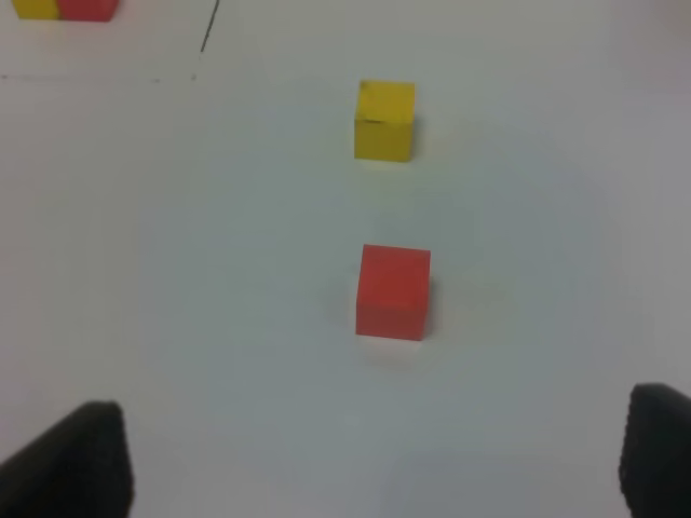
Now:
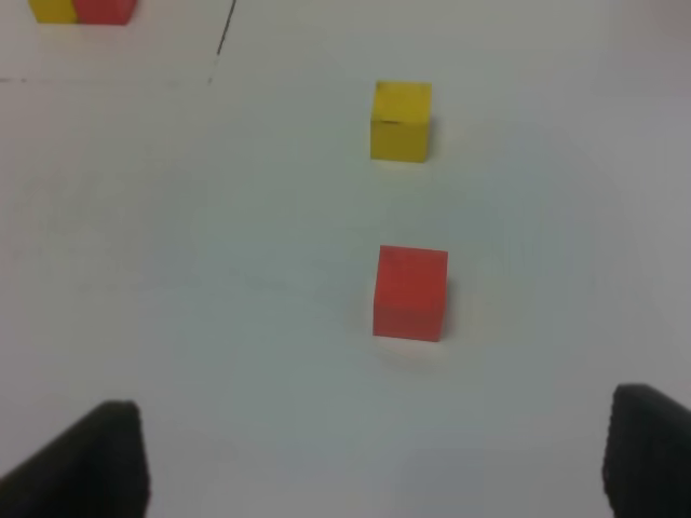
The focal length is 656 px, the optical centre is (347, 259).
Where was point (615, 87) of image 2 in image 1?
[598, 88]
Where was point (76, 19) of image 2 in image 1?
[58, 16]
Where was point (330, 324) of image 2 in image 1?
[313, 323]
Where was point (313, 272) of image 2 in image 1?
[296, 271]
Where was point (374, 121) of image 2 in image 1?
[357, 120]
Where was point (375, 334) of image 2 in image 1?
[357, 332]
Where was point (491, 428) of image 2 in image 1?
[473, 427]
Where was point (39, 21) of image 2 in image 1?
[21, 17]
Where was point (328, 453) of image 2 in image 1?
[310, 453]
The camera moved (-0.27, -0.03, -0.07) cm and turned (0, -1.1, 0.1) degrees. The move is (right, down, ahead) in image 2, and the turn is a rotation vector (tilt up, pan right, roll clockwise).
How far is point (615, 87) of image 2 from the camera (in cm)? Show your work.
Same point in image 1: (598, 88)
Lens distortion: small
Without the rotation = (598, 88) rotated by (0, 1.1, -0.1) degrees = (612, 86)
Shift in x = 612 - 615 = -3 px, too small to triangulate
Depth by eye ≈ 52.7 cm
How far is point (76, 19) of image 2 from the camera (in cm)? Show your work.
Same point in image 1: (58, 16)
Lens distortion: small
Without the rotation = (58, 16) rotated by (0, 1.1, -0.1) degrees = (72, 18)
Shift in x = 72 - 76 = -4 px, too small to triangulate
Depth by eye ≈ 58.8 cm
